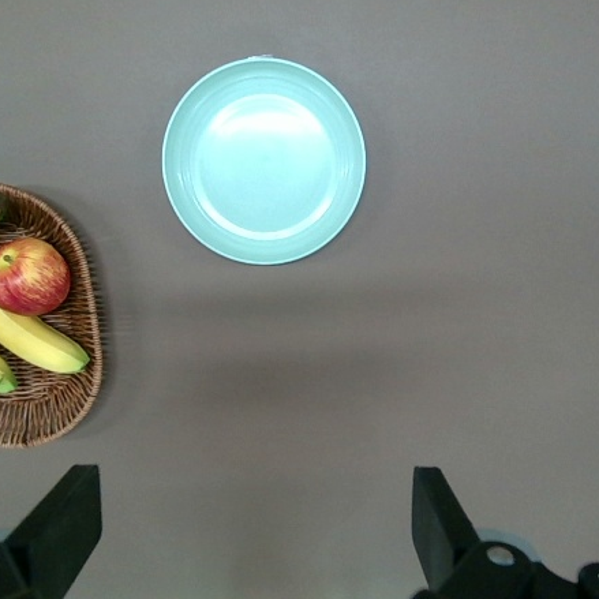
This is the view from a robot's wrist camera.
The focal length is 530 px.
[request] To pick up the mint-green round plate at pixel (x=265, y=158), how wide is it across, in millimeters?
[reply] around 196 mm
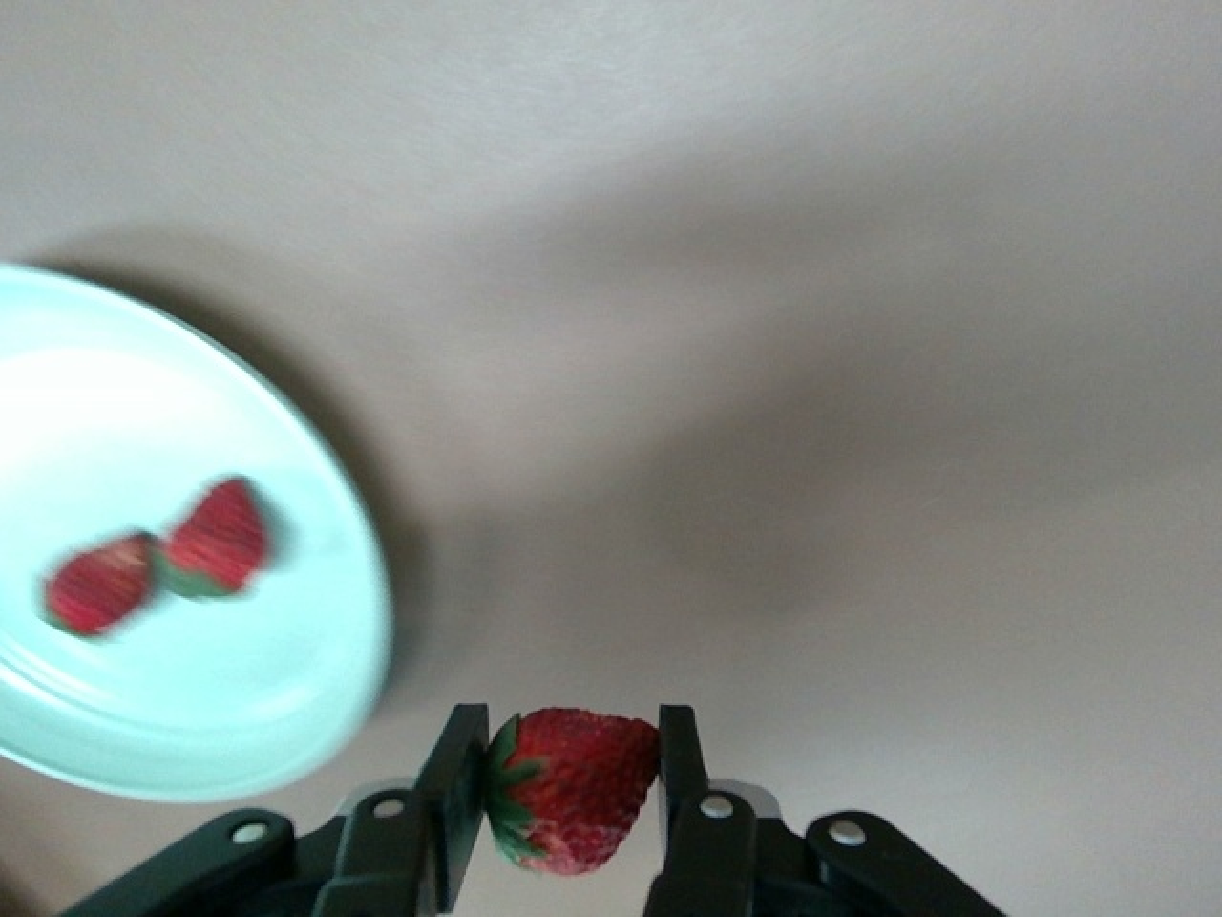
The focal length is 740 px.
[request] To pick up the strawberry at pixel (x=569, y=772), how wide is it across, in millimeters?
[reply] around 32 mm
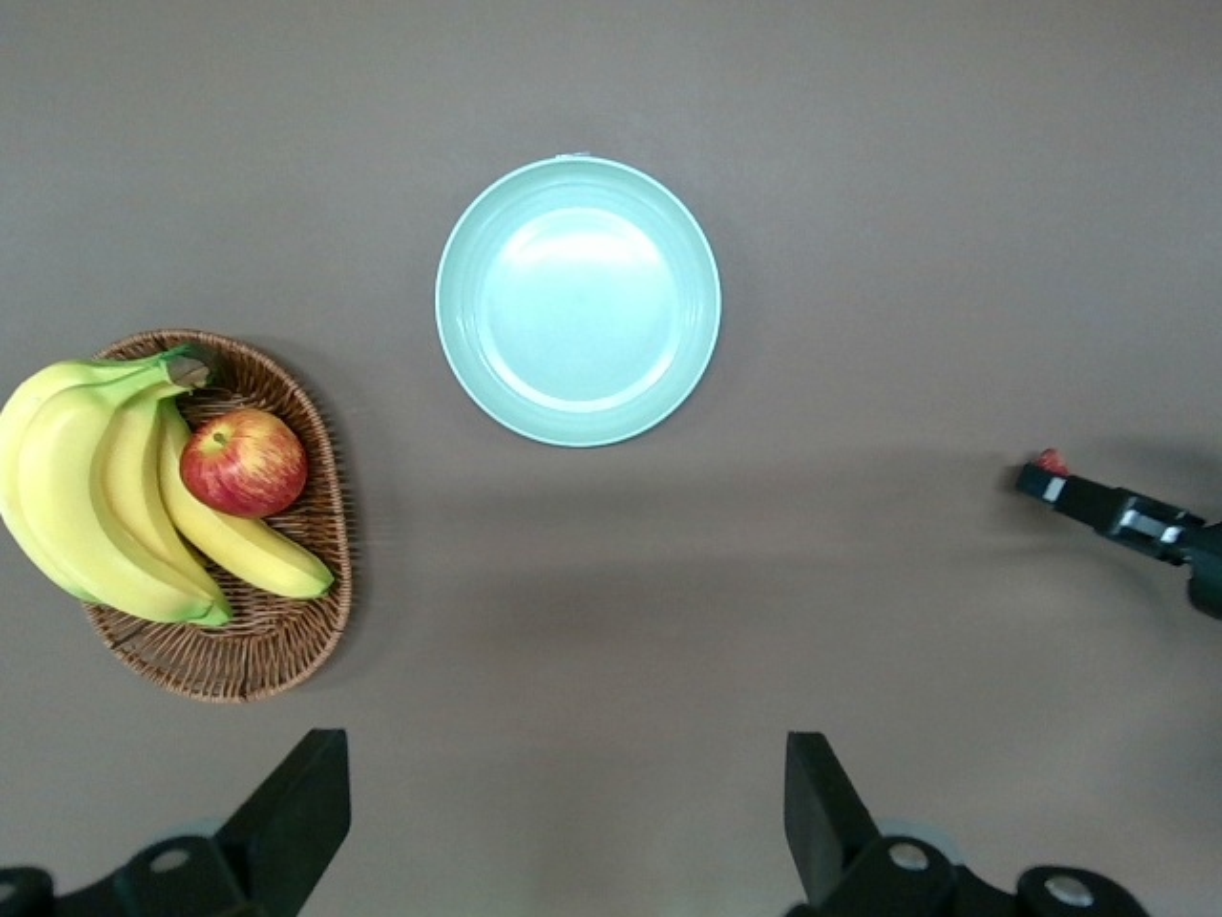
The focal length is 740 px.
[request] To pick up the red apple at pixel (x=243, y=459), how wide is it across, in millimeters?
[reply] around 75 mm
